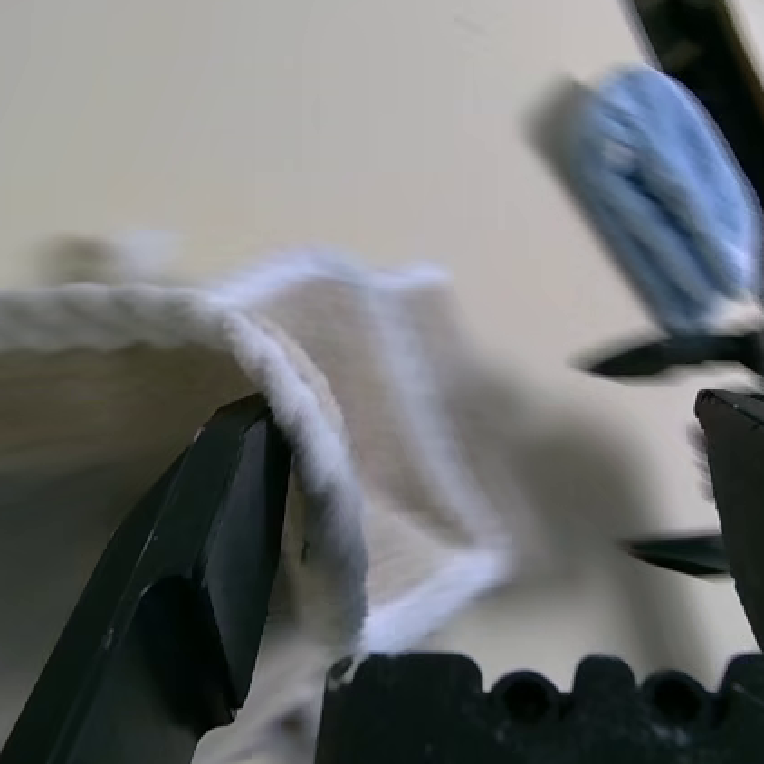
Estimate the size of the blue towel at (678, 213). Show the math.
Actual span: about 14.9 cm
Edge pixels: (601, 90), (732, 298)
Span in the image = sqrt((732 - 601)^2 + (298 - 90)^2) = 246 px
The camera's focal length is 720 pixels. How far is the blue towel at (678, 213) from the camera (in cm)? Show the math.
Depth = focal length * actual span / span in the image = 720 * 14.9 / 246 = 43.6 cm
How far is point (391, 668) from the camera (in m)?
0.065
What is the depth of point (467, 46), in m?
0.386
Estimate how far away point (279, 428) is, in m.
0.115
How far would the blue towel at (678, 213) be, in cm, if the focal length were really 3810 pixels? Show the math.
Depth = focal length * actual span / span in the image = 3810 * 14.9 / 246 = 230.8 cm
